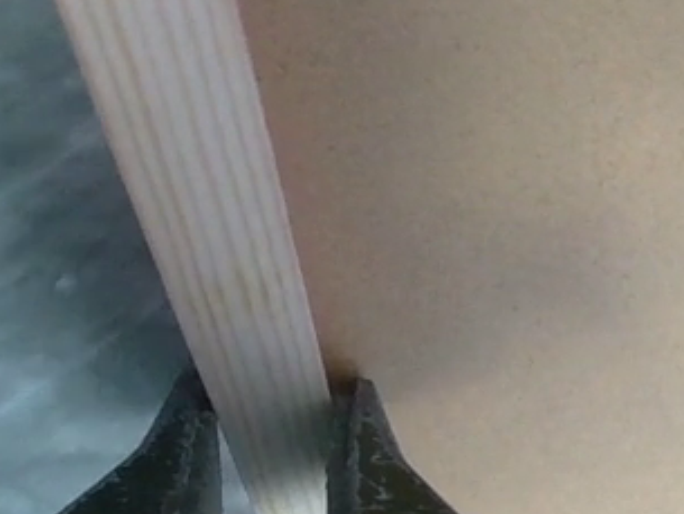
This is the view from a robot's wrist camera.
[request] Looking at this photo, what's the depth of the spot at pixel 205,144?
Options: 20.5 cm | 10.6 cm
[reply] 10.6 cm
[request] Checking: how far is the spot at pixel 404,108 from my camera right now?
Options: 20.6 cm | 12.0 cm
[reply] 12.0 cm
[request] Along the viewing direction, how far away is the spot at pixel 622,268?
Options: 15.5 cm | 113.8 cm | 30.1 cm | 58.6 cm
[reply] 15.5 cm
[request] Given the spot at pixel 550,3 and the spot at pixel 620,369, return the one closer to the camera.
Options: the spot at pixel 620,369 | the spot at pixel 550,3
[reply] the spot at pixel 550,3
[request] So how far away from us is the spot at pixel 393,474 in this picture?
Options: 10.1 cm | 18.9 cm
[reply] 10.1 cm
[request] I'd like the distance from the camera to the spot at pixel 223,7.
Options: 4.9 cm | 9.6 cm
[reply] 9.6 cm
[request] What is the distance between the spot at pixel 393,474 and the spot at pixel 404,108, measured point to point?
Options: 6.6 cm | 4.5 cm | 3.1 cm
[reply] 4.5 cm
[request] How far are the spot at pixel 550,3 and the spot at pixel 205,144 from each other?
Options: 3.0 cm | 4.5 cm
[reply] 4.5 cm
